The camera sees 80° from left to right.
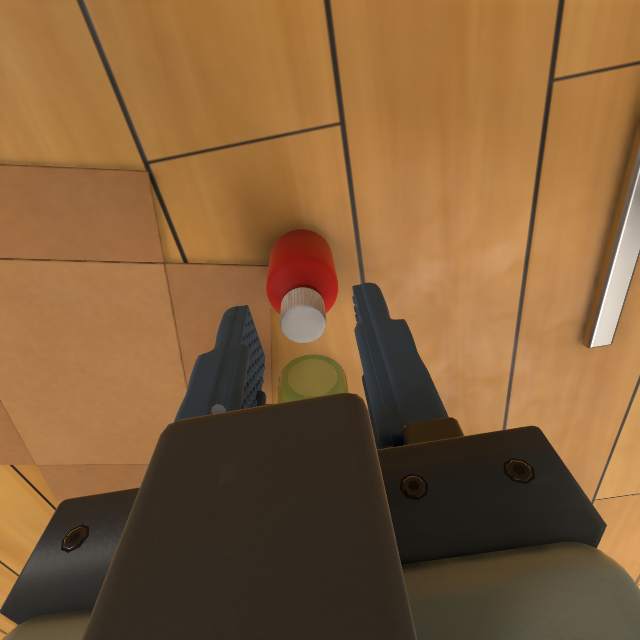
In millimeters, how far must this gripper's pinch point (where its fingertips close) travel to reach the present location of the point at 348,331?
96

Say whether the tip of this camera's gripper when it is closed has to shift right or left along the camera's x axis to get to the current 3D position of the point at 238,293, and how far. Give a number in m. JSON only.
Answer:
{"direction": "left", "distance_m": 0.044}

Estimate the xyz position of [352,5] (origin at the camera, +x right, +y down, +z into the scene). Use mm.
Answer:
(14, -133, 160)

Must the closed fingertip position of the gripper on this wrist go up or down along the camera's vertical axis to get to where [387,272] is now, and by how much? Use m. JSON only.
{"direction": "up", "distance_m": 0.030}

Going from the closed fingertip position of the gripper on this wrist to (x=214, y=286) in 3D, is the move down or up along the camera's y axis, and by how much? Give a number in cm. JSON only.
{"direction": "up", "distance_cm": 2.1}

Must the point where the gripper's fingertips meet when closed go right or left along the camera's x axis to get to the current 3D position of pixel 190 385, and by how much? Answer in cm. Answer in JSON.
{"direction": "left", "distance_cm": 3.3}

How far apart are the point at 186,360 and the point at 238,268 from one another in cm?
7.9

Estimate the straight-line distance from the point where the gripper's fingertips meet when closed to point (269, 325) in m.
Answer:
0.09

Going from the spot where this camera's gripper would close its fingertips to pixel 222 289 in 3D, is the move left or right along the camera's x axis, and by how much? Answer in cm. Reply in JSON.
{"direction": "left", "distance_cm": 5.3}

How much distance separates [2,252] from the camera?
208 mm

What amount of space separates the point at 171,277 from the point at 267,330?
66 millimetres

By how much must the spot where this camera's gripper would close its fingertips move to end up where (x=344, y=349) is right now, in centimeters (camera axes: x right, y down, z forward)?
(2.3, 1.9, 10.1)

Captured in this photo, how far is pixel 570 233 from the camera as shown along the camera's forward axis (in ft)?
0.73

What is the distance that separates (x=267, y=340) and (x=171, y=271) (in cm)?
7.3

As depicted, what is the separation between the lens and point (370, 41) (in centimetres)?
16.7

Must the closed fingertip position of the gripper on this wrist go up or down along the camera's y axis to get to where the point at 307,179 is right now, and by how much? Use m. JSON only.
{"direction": "up", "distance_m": 0.075}

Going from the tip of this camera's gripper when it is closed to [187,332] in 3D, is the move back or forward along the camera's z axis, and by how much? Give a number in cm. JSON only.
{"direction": "forward", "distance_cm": 8.4}

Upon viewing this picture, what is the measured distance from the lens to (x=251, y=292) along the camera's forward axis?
0.23 m

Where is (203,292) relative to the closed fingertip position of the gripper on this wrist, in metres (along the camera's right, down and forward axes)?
(-0.064, -0.018, 0.069)

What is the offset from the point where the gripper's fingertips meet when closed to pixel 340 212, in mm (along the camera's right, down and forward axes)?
(17, -60, 50)
